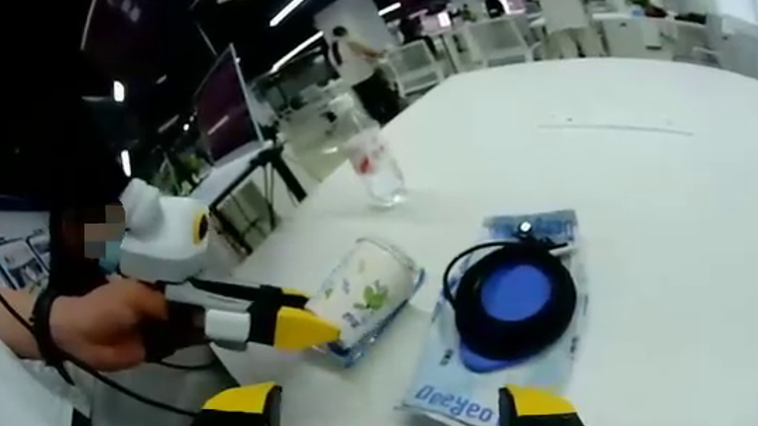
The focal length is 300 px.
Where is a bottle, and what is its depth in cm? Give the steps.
Pixel: (370, 156)
Opposite edges: (347, 159), (384, 141)
Apparent size = √((384 - 347)² + (159 - 141)²) = 41 px
Real size ≈ 5.7 cm
Distance = focal length × real size / apparent size = 300 × 5.7 / 41 = 41.7 cm
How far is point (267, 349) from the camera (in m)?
0.34
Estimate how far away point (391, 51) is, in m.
2.50
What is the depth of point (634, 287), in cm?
18.2
